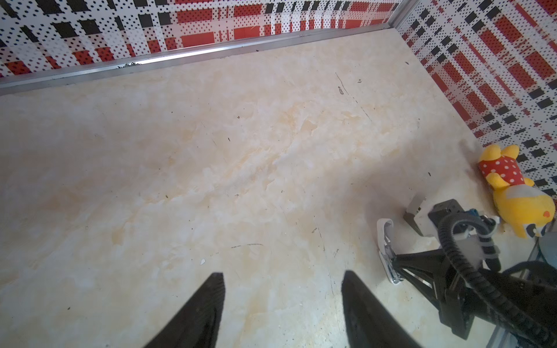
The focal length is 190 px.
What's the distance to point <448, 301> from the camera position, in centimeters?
Roughly 24cm
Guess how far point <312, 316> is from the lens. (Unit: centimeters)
Roughly 29cm
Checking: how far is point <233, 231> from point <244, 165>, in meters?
Roughly 0.10m
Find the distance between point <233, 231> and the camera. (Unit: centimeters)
Roughly 30cm
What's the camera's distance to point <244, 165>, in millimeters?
Roughly 341mm
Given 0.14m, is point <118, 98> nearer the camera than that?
No
